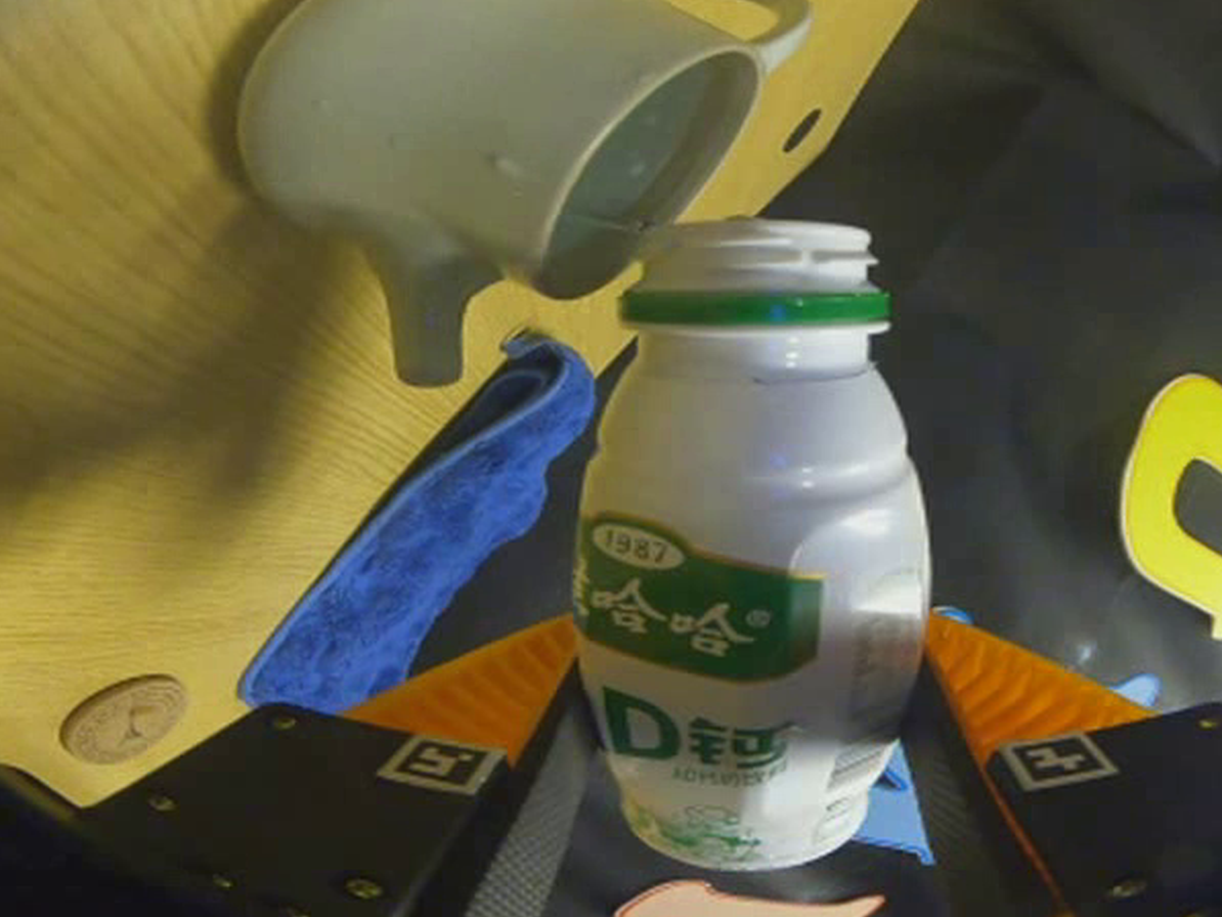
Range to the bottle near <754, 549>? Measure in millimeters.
86
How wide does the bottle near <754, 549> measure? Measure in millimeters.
52
